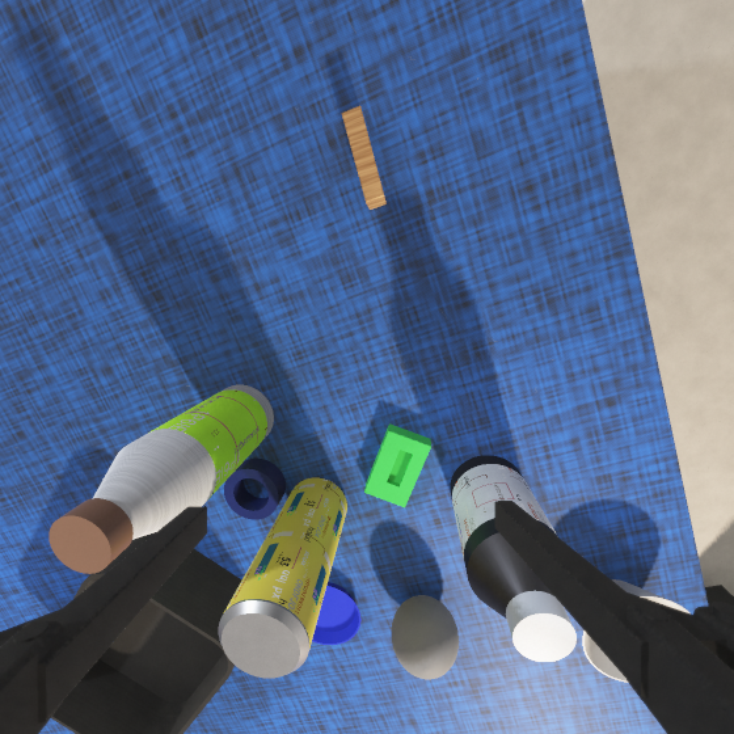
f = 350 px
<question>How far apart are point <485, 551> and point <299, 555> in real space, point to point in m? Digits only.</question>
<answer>0.116</answer>
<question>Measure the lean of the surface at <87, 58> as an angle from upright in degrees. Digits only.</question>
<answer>90</answer>
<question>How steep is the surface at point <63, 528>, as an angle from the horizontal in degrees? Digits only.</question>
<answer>0</answer>
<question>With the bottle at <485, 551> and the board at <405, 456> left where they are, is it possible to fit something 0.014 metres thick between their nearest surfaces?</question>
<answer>yes</answer>
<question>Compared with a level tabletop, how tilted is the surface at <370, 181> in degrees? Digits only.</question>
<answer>0</answer>
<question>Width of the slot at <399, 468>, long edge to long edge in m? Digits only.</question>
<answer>0.011</answer>
